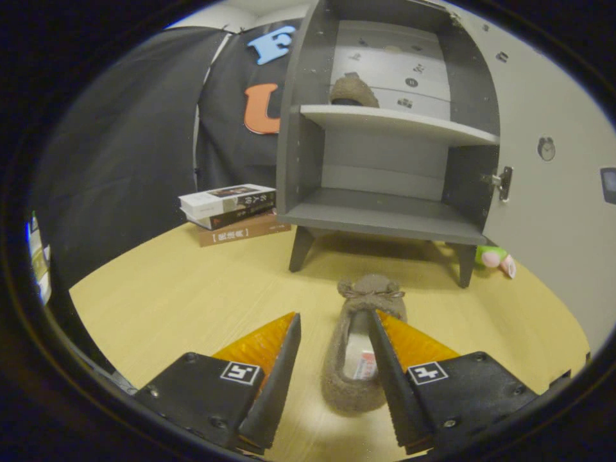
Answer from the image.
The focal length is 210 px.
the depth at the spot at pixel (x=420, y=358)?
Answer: 7 centimetres
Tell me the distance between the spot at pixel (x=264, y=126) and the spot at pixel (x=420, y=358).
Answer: 91 centimetres
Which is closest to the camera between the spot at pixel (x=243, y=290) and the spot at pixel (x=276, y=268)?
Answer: the spot at pixel (x=243, y=290)
